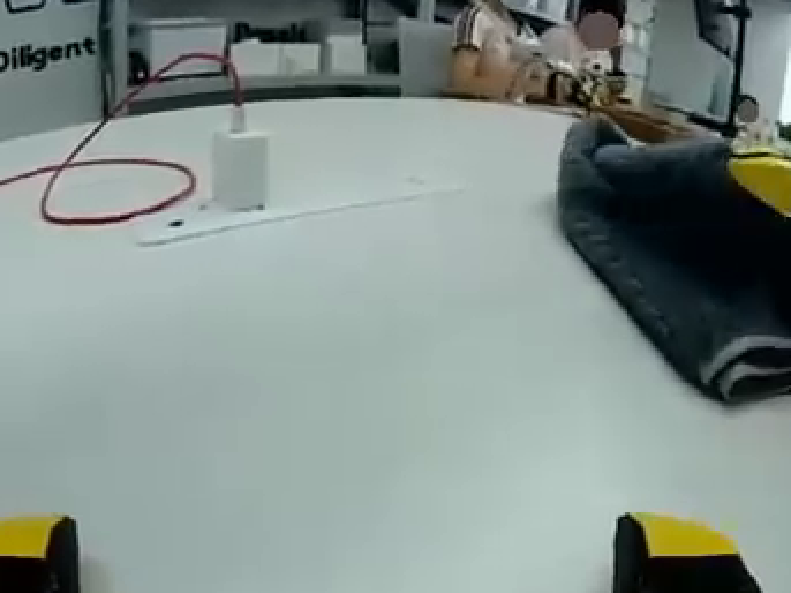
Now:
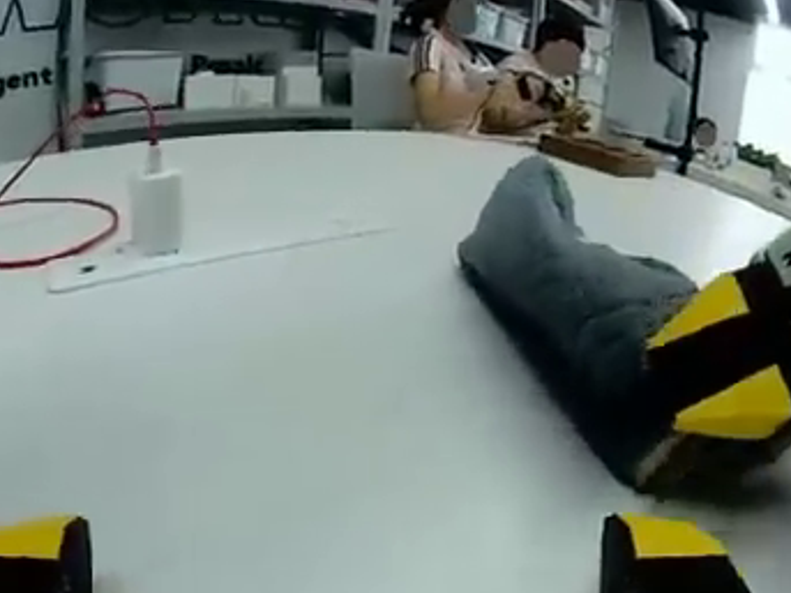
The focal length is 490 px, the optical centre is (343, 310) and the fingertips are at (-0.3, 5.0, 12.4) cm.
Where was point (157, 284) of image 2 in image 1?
[252, 237]
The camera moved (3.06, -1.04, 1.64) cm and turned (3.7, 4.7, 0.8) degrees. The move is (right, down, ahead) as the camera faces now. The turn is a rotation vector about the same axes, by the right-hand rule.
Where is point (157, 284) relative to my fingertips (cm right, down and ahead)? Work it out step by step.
In image 1: (252, 237)
Lens distortion: too large to triangulate
Depth ≈ 29.3 cm
Right of the camera ≈ -11.7 cm
Down from the camera ≈ -1.6 cm
From the fingertips = (right, down, depth) - fingertips = (-11.7, -1.6, 29.3) - (-0.3, 5.0, 12.4) = (-11.4, -6.6, 16.9) cm
Is that point where the fingertips would close? no
